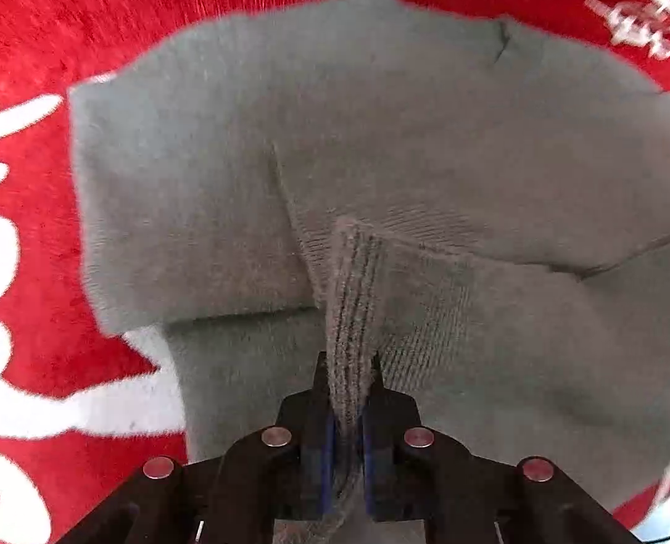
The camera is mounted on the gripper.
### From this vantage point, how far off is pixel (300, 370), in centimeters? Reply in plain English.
In this image, the depth of pixel (300, 370) is roughly 14.1 centimeters.

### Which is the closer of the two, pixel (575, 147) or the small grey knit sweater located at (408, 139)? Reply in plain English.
Between the small grey knit sweater located at (408, 139) and pixel (575, 147), the nearer to the camera turns out to be the small grey knit sweater located at (408, 139).

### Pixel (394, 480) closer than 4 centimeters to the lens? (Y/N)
N

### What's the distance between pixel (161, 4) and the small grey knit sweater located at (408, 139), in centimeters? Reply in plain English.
Between pixel (161, 4) and the small grey knit sweater located at (408, 139), the distance is 20.6 centimeters.

